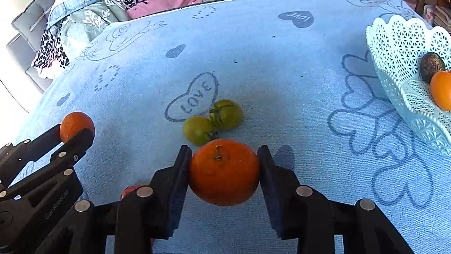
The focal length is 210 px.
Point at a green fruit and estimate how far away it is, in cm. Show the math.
Position in the image: (225, 114)
Edge pixels: (209, 114), (242, 114)
Apparent span = 242 - 209 = 33 px
Physical span ~ 3.0 cm
Depth = focal length * physical span / apparent span = 210 * 3.0 / 33 = 19.1 cm
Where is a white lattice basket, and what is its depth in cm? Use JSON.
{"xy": [397, 45], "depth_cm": 18.8}
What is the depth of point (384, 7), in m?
0.299
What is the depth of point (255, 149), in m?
0.181
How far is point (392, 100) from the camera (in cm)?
13.1
